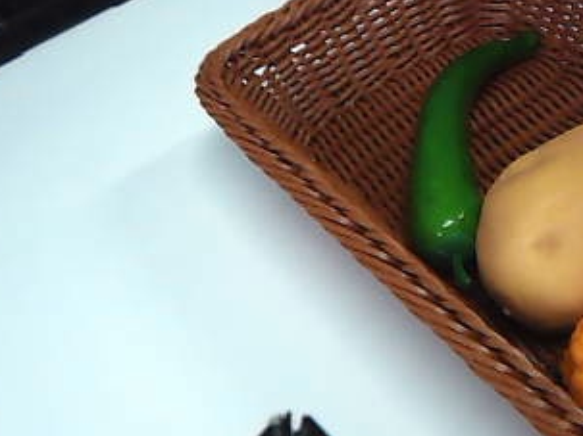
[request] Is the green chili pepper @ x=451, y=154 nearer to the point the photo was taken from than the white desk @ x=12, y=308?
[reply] yes
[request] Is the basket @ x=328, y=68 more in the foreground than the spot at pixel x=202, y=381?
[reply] no
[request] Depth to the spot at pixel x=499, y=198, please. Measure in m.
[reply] approx. 0.32 meters
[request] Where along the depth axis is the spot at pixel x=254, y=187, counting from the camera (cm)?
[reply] approx. 45 centimeters
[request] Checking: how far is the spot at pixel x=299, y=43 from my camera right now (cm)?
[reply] approx. 43 centimeters
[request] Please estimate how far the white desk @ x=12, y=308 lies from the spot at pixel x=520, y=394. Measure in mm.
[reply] approx. 264 millimeters
